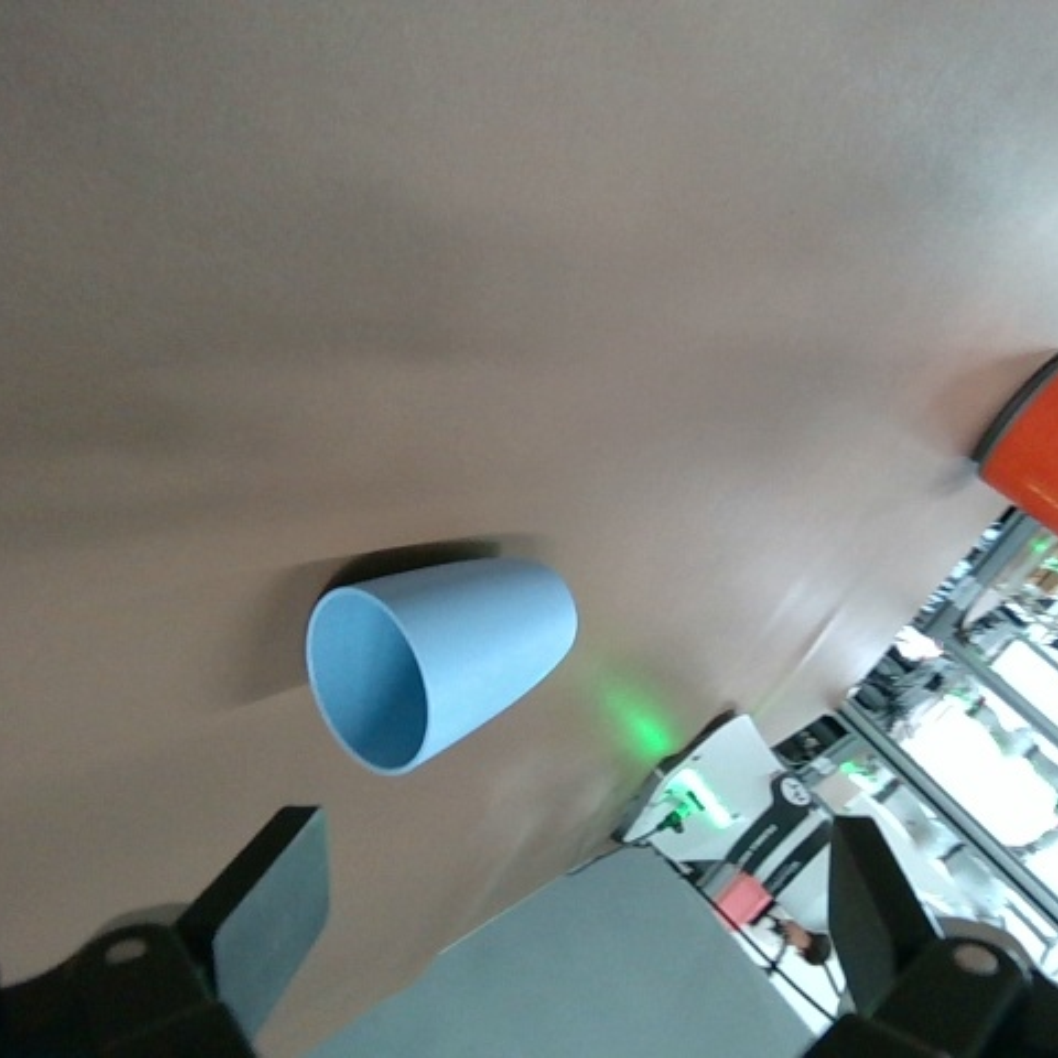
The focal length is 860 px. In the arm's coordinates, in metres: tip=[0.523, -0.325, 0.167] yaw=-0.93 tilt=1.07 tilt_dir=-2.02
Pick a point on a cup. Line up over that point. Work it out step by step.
Cup: at (439, 657)
Going straight down, the gripper lands at: (176, 362)
Gap right in the picture ~ 0.021 m
Gap up in the picture ~ -0.132 m
Picture right, in the arm's axes = (cos(yaw), sin(yaw)) = (cos(-0.93), sin(-0.93)) = (0.598, -0.802)
Picture up, in the arm's axes = (-sin(yaw), cos(yaw)) = (0.802, 0.598)
Move = gap right * picture right + gap up * picture up = 0.021 * (0.598, -0.802) + (-0.132) * (0.802, 0.598) = (-0.093, -0.096) m
Goal = tip + move = (0.523, -0.325) + (-0.093, -0.096) = (0.430, -0.421) m
Length of the move = sqrt((-0.093)**2 + (-0.096)**2) = 0.134 m
Lined up to begin with (within 0.02 m)? 0.134 >= 0.02, so no
